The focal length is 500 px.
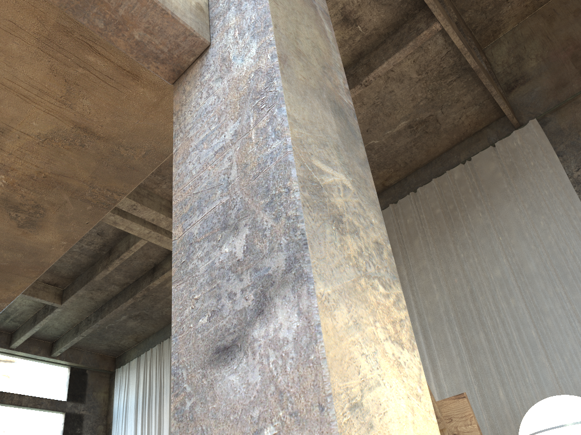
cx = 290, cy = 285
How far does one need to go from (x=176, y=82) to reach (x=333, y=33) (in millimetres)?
949

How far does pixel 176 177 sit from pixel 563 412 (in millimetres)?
1846

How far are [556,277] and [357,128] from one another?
8162 mm

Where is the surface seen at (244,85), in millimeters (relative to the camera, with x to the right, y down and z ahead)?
(-200, -876, 2185)

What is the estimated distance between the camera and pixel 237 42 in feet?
7.75

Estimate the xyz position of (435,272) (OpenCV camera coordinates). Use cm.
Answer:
(321, -27, 1104)

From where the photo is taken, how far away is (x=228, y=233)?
1912 mm

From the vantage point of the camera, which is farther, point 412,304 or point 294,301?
point 412,304

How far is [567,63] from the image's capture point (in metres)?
10.6

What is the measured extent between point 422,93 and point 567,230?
13.2 feet

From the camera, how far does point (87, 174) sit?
3940 millimetres

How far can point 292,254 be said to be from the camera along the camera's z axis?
5.33ft

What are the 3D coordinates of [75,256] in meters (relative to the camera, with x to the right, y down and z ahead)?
(-6.03, -0.79, 13.99)

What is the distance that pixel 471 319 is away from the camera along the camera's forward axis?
1013cm

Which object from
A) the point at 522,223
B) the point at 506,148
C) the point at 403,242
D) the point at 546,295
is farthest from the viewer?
the point at 403,242

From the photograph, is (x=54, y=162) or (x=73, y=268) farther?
(x=73, y=268)

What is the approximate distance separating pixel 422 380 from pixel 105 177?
3171 millimetres

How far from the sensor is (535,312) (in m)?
9.30

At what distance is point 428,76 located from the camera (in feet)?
33.2

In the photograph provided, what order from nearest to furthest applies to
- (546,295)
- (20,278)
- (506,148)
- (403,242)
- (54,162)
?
1. (54,162)
2. (20,278)
3. (546,295)
4. (506,148)
5. (403,242)

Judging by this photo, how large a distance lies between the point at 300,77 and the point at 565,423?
1.70m

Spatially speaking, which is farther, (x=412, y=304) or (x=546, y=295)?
(x=412, y=304)

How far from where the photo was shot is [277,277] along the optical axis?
64.5 inches
